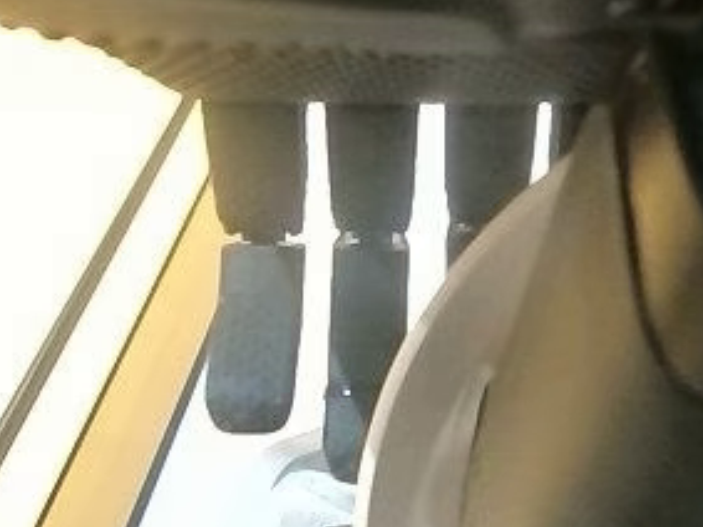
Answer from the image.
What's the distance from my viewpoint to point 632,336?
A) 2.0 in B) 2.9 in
A) 2.0 in
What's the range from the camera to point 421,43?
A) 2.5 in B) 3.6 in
A) 2.5 in
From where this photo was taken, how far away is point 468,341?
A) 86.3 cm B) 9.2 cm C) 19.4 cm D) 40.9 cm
B) 9.2 cm
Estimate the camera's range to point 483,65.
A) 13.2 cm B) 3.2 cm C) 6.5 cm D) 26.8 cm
C) 6.5 cm
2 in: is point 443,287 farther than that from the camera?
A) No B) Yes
B) Yes
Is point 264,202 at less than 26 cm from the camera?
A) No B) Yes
B) Yes
